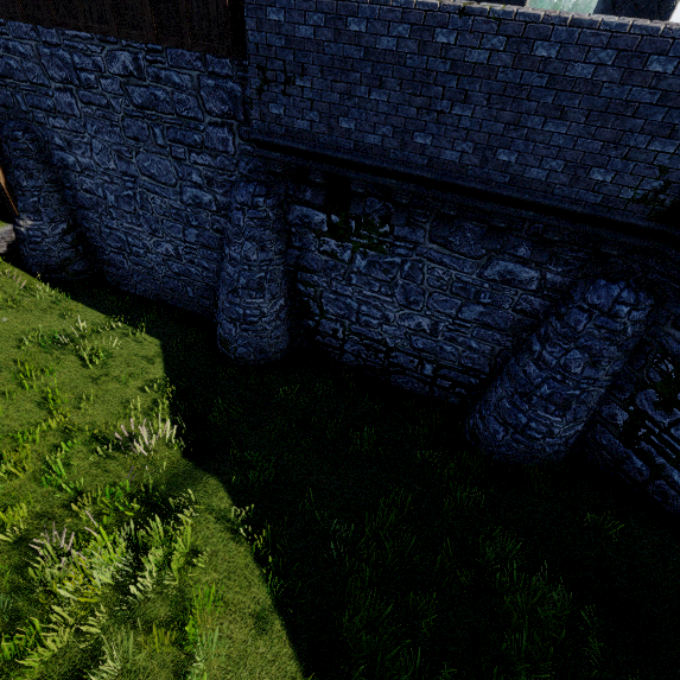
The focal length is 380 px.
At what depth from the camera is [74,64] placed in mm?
9330

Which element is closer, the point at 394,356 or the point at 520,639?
the point at 520,639

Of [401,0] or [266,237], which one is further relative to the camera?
[266,237]

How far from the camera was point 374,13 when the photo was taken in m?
6.11

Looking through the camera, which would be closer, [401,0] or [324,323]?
[401,0]

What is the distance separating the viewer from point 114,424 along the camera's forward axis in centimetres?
919

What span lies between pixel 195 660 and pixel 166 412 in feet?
19.5

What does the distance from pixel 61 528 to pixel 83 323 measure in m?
6.88

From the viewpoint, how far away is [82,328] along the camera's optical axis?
11.4 meters

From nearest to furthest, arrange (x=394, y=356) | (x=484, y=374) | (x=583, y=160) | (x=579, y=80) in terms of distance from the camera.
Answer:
1. (x=579, y=80)
2. (x=583, y=160)
3. (x=484, y=374)
4. (x=394, y=356)

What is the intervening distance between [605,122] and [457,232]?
3021 mm

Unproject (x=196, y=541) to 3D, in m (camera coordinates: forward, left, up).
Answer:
(6.60, 2.49, -3.48)

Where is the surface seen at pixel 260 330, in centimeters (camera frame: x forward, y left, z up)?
(1085, 230, 28)

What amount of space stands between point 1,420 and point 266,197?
790cm

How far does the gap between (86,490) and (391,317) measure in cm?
795

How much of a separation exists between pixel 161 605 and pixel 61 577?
64.6 inches

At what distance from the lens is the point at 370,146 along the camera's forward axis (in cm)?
741

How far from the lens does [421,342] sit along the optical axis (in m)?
10.5

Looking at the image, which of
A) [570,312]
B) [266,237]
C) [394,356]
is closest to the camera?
[570,312]

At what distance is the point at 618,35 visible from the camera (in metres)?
5.26

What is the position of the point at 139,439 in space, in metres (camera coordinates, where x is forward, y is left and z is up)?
(8.24, 4.39, -2.17)

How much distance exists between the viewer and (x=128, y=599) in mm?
5591

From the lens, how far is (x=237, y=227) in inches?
379
